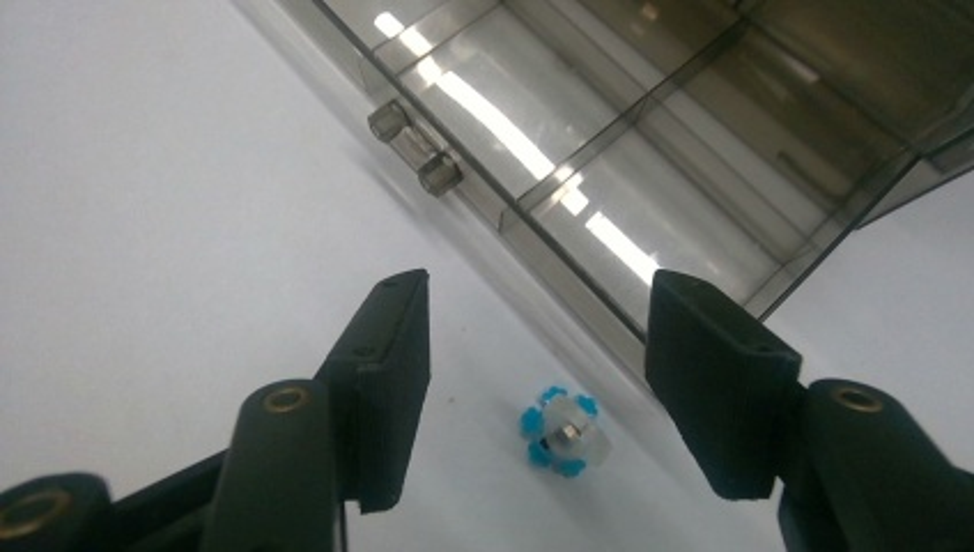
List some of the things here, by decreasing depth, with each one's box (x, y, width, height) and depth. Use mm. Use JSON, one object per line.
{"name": "clear plastic box", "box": [241, 0, 733, 373], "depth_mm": 183}
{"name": "blue and white object", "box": [519, 386, 92, 92], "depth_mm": 136}

